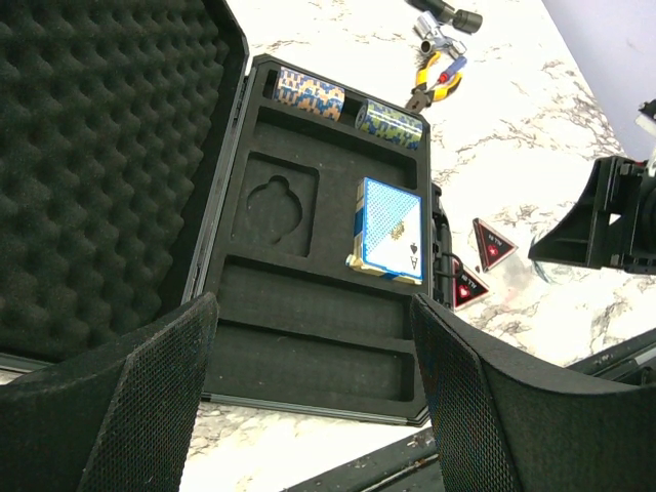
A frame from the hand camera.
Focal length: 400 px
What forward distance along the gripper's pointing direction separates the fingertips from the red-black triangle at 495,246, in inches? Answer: 9.7 in.
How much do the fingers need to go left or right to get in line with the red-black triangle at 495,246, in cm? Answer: 21.3 cm to the right.
